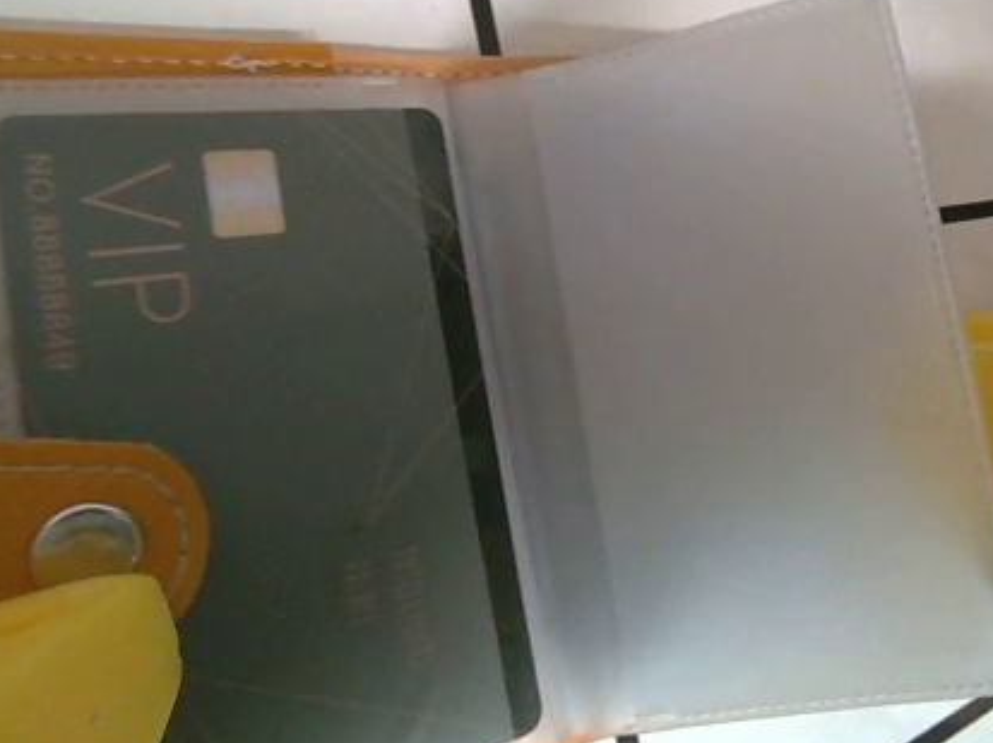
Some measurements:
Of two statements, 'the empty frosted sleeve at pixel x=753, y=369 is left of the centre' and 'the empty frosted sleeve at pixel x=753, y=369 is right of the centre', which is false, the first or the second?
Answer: The first.
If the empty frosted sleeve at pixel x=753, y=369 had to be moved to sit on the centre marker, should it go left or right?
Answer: Left.
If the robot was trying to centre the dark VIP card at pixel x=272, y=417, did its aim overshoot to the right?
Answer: Yes.
